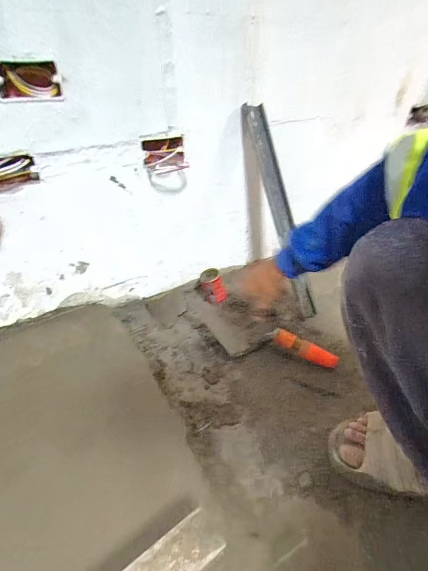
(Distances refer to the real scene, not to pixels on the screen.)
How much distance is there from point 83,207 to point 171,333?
0.351 meters

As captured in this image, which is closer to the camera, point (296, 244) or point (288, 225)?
point (296, 244)

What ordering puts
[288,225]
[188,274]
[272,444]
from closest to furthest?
[272,444] < [288,225] < [188,274]

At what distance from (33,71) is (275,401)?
0.783m

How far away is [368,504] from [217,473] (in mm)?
219

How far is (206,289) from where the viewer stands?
0.835 meters

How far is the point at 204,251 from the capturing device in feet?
3.065

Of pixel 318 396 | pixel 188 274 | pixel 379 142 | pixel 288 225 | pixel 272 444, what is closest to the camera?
pixel 272 444

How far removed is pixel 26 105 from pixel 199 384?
2.027 ft

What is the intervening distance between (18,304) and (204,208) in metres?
0.523

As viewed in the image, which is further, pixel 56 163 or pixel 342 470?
pixel 56 163

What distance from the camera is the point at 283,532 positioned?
434mm

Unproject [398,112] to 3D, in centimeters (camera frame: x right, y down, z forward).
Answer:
(66.8, -62.7, 115.9)

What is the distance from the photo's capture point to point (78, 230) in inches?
27.94

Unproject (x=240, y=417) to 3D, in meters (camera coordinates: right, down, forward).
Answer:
(0.047, 0.239, 0.580)

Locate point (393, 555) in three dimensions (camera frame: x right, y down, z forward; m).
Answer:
(0.235, 0.353, 0.419)

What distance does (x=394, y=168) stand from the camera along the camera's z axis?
1.149 ft

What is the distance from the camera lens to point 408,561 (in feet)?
1.358

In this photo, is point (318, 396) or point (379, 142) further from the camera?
point (379, 142)

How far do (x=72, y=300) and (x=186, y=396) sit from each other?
36.6 cm

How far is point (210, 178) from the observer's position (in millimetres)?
862

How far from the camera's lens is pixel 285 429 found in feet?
1.823

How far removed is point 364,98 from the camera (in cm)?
103.6
